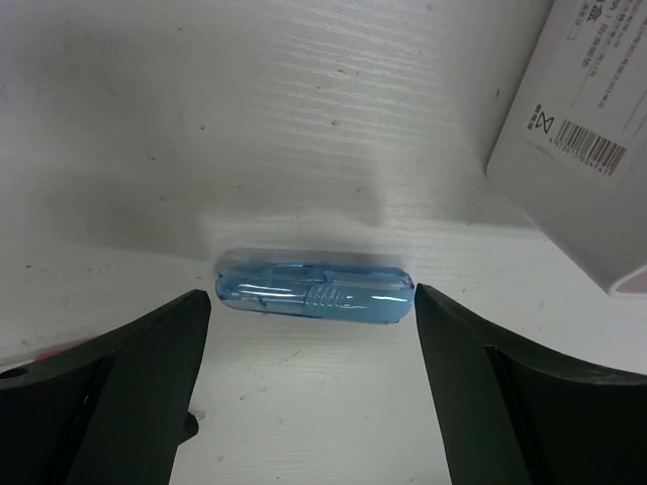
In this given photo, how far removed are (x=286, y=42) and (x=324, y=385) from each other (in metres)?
0.171

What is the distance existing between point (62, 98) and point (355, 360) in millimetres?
171

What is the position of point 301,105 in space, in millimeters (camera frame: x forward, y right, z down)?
(135, -8, -47)

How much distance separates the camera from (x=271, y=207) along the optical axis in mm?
154

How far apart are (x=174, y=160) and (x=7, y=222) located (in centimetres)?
6.4

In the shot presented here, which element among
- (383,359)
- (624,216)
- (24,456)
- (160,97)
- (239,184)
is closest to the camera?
(24,456)

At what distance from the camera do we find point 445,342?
114 mm

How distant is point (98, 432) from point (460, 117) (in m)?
0.144

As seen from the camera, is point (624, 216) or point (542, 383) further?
point (624, 216)

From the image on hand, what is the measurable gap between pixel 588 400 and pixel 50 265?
173 millimetres

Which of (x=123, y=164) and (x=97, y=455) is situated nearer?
(x=97, y=455)

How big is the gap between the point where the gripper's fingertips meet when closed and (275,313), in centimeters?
3.0

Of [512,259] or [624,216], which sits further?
[512,259]

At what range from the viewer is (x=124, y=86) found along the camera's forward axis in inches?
4.82

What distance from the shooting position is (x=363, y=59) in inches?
5.11

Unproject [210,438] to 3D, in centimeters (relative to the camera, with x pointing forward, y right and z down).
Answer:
(23.1, -6.7, 11.2)

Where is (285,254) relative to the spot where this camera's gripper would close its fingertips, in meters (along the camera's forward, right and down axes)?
(0.019, -0.011, -0.016)

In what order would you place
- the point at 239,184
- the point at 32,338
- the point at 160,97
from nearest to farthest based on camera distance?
the point at 160,97, the point at 239,184, the point at 32,338

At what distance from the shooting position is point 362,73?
13.2 centimetres

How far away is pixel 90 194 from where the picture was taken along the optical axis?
5.50 inches

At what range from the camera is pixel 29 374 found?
74mm

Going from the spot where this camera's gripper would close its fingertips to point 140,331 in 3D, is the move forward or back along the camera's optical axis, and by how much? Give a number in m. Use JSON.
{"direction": "back", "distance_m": 0.048}

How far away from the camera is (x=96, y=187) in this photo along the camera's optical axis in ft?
0.455

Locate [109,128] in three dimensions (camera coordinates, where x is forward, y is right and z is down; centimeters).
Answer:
(12.9, -7.0, -3.8)

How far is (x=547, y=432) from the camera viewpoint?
2.42 inches

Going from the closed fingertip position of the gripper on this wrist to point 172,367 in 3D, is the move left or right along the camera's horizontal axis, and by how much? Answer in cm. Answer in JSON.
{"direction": "left", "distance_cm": 3.9}

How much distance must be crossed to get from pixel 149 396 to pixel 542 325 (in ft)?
0.685
